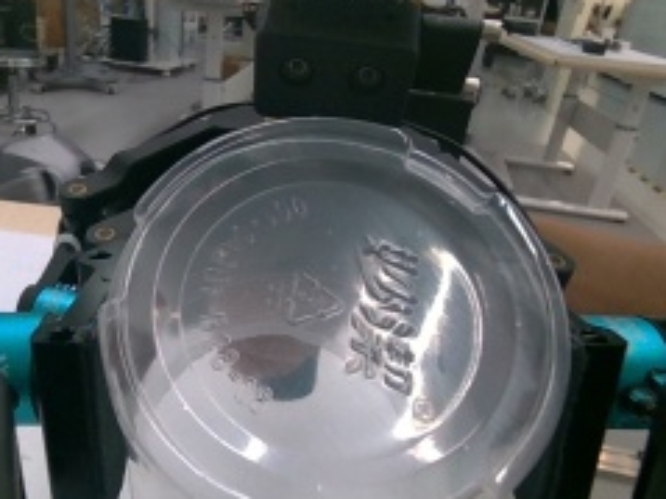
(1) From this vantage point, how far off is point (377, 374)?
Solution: 85 mm
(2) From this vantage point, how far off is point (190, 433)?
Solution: 77 mm
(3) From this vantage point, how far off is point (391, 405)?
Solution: 84 mm
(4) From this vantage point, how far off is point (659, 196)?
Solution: 3530 mm
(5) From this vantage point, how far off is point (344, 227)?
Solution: 91 mm
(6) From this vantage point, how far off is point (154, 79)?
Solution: 4419 mm
